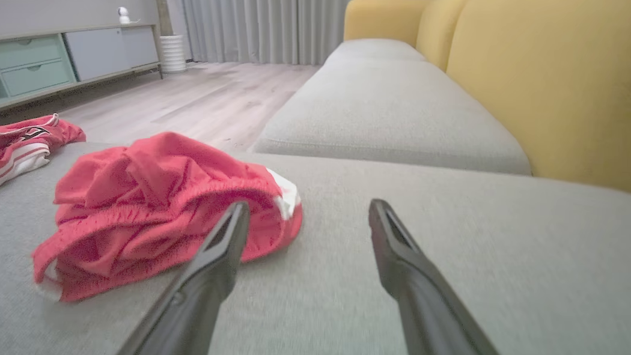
| 3D dist the surface at 119,18 to the low cabinet seen at 33,62 (meters) | 1.21 |
| which nearer the surface at 610,238 vs the low cabinet seen at 33,62 | surface at 610,238 |
| nearer to lens (the surface at 544,306 / the surface at 119,18) | surface at 544,306 |
| camera range to the surface at 458,87 (meters) | 0.93 |
| nearer item, the surface at 235,121 vs the surface at 267,321 | surface at 267,321 |
